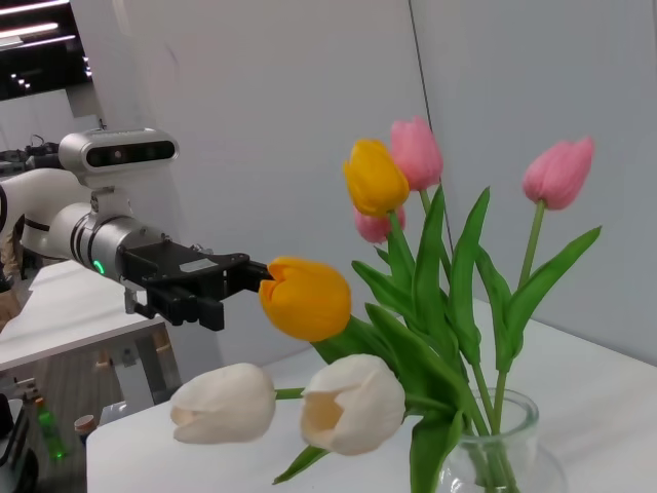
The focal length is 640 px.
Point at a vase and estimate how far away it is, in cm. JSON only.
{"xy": [479, 457], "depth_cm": 33.0}
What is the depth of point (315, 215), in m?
0.893
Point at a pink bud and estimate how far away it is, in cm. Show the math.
Position in the image: (555, 177)
Opposite edges: (537, 157), (584, 180)
Apparent size = sqrt((584 - 537)^2 + (180 - 157)^2) = 52 px
Actual size ≈ 3.1 cm
Depth = focal length * actual size / apparent size = 640 * 3.1 / 52 = 38.2 cm
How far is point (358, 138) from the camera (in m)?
0.891
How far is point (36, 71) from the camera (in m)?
2.764
